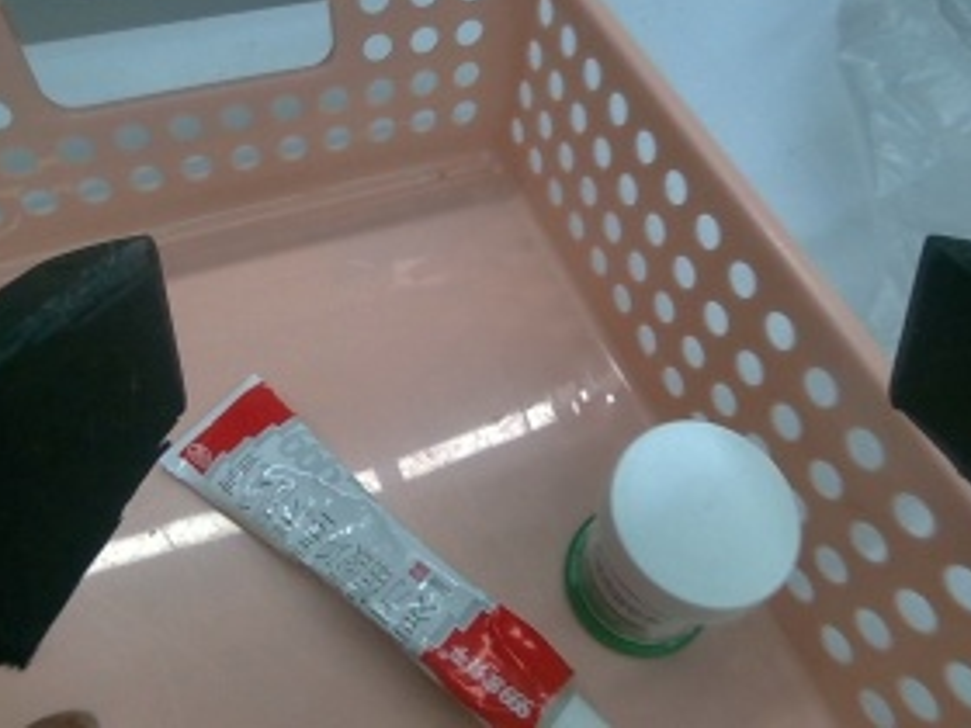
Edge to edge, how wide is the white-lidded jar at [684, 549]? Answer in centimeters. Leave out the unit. 3.6
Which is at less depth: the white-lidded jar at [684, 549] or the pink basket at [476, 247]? white-lidded jar
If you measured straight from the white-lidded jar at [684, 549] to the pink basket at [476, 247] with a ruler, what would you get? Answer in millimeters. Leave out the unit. 133
